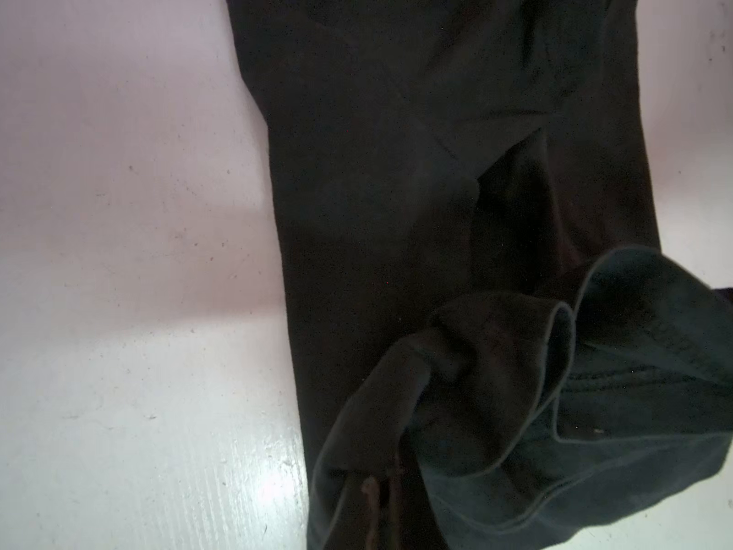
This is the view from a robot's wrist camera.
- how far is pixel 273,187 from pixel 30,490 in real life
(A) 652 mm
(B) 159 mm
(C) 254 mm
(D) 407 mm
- B
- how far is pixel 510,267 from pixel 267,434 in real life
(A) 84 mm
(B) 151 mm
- B
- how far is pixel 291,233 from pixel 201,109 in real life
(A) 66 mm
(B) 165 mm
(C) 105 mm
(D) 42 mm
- A
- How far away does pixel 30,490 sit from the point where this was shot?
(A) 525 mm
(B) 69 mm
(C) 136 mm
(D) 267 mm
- C
